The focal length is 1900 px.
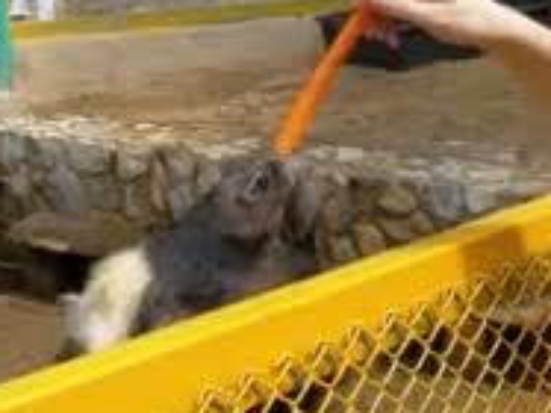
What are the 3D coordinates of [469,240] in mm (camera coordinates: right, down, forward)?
(198, 34, 1925)

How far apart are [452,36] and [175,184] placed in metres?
5.44

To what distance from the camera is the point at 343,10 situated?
387 inches

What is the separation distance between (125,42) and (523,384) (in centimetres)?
735

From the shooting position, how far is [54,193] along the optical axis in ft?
26.2

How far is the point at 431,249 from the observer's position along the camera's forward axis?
1880 millimetres

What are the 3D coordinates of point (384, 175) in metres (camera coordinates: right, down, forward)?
(0.39, -0.11, 6.79)

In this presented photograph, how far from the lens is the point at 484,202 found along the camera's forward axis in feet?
21.3

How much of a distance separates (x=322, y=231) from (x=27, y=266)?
1.73 m

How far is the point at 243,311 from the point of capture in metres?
1.65

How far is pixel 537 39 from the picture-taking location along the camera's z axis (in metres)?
1.95

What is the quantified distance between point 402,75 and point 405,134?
55.9 inches

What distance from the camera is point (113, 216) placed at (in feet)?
25.3

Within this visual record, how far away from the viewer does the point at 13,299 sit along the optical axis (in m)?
7.88

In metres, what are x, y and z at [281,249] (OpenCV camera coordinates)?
(0.01, 0.07, 3.28)

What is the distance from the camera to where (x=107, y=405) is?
1466 mm

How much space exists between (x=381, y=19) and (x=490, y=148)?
5.18m
